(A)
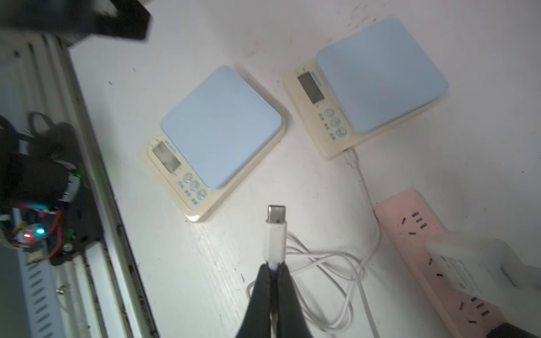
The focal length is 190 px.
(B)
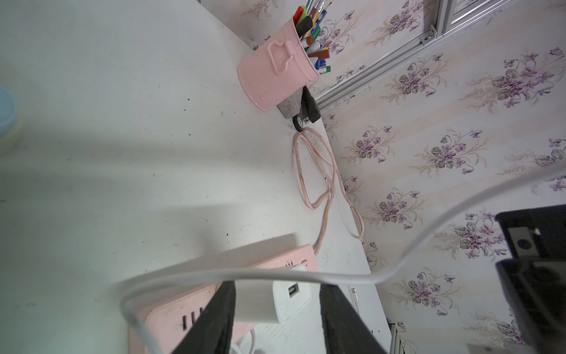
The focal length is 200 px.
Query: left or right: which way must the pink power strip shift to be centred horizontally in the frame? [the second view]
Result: right
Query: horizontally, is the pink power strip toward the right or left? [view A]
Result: right
